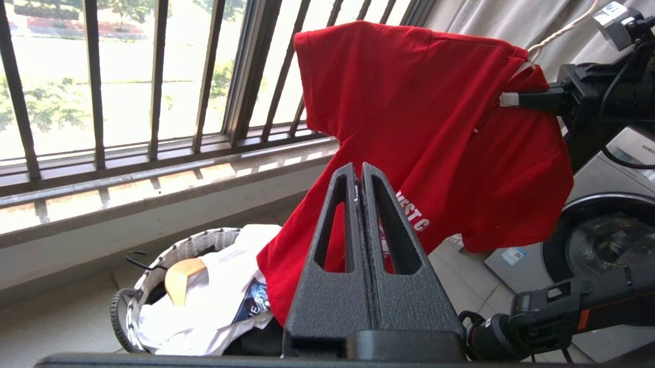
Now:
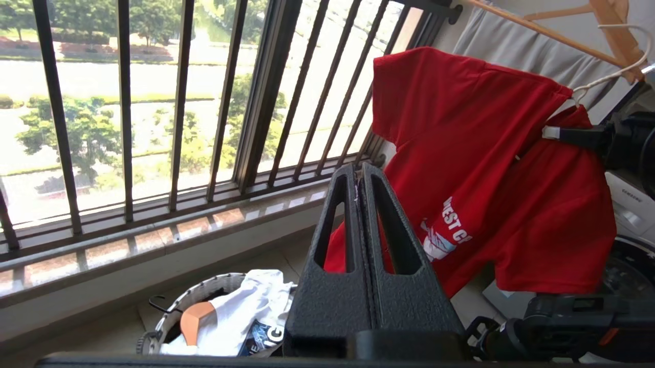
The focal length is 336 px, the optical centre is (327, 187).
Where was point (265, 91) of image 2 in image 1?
[261, 21]
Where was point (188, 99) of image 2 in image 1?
[170, 19]
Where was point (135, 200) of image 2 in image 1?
[107, 147]
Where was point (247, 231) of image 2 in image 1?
[239, 188]
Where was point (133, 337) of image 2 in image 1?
[109, 305]
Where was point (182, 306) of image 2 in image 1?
[166, 263]
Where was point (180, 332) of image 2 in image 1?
[165, 291]
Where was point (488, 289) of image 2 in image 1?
[491, 257]
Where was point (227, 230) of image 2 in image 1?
[217, 186]
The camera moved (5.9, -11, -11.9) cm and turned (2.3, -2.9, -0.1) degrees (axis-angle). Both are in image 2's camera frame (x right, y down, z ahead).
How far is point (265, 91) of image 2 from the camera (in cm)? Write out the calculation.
In image 1: (261, 21)
Lens distortion: small
Corrected for the turn = (261, 21) rotated by (-2.3, 2.9, 0.1) degrees = (280, 39)
Disparity in y = 39 − 91 = -52 px
Pixels from centre = 39 − 187 = -148 px
Depth = (focal length × move down − pixels from centre × move ahead) / disparity = (336 × (-11) − (-148) × (-11.9)) / (-52) = (-3696 − 1761.2) / (-52) = -5457.2 / (-52) = 104.9 cm
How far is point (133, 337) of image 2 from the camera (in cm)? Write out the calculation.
In image 1: (109, 305)
Lens distortion: small
Corrected for the turn = (109, 305) rotated by (-2.3, 2.9, 0.1) degrees = (129, 316)
Disparity in y = 316 − 337 = -21 px
Pixels from centre = 316 − 187 = 129 px
Depth = (focal length × move down − pixels from centre × move ahead) / disparity = (336 × (-11) − 129 × (-11.9)) / (-21) = (-3696 − (-1535.1)) / (-21) = -2160.9 / (-21) = 102.9 cm
